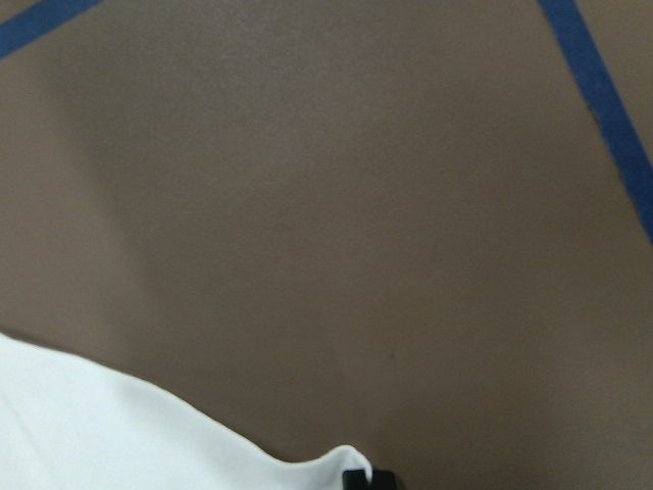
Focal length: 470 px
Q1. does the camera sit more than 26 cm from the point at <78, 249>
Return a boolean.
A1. false

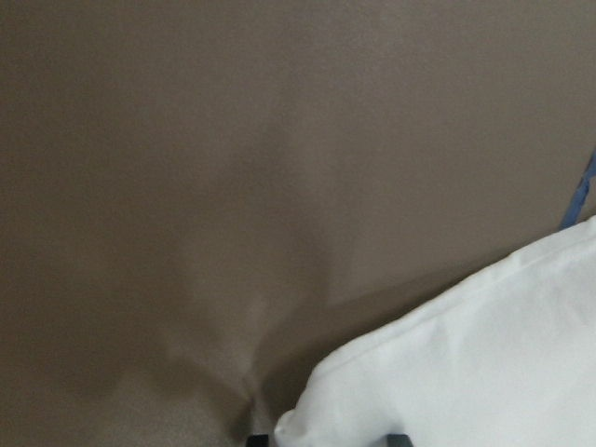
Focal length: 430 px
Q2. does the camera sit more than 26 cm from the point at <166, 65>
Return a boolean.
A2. false

